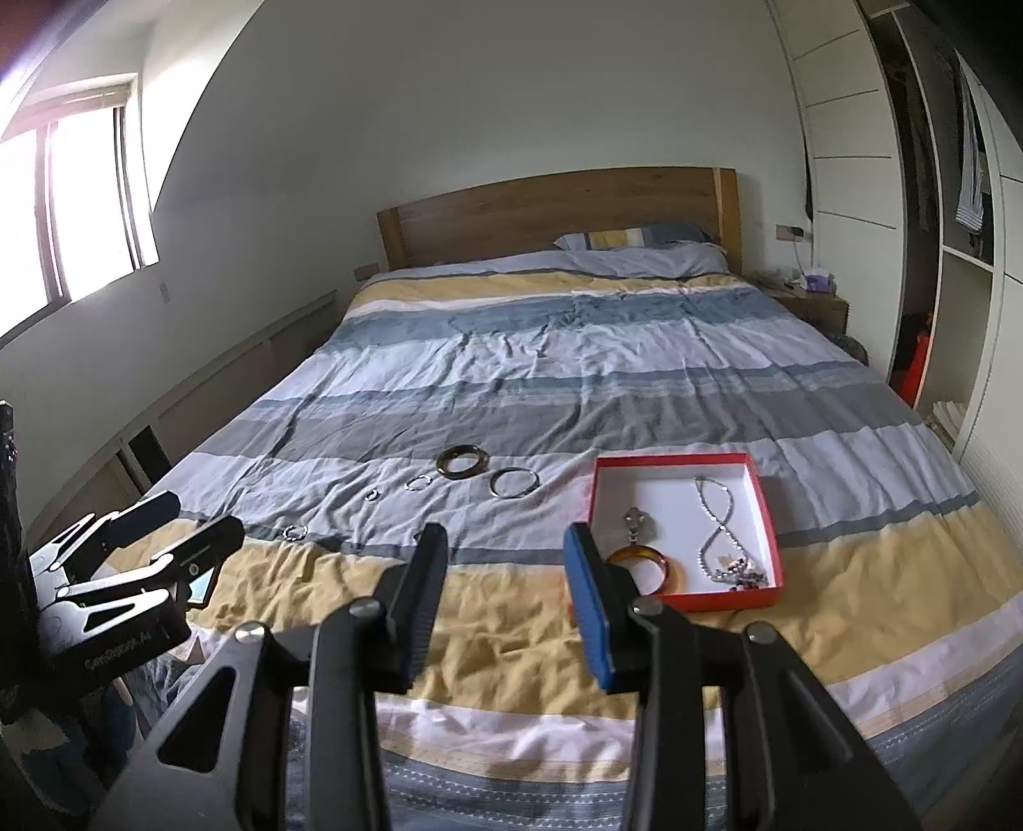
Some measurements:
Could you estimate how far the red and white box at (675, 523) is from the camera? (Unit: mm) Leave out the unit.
425
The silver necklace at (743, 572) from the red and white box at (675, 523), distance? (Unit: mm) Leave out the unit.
107
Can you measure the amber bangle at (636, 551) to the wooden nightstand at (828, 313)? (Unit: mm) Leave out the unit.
1776
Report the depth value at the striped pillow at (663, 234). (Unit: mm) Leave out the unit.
1545
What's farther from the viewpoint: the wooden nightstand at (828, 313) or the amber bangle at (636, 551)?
wooden nightstand
